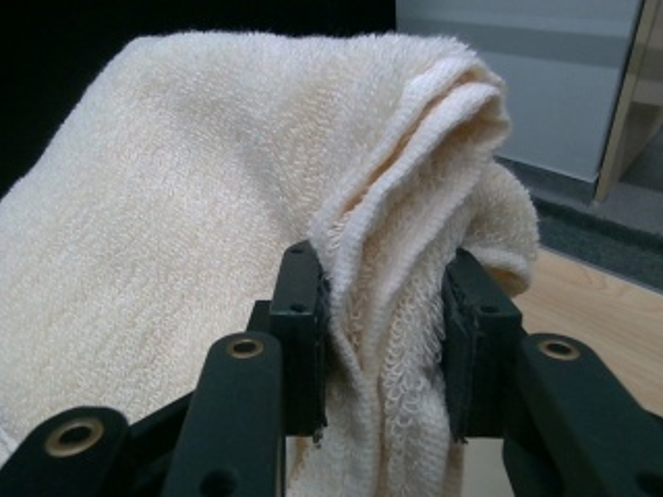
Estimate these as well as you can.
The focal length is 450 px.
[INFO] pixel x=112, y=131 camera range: 15 cm
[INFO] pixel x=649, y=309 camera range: 37 cm
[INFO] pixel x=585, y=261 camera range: 123 cm
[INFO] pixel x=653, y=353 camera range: 34 cm
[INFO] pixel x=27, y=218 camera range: 15 cm
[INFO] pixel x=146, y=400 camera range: 12 cm
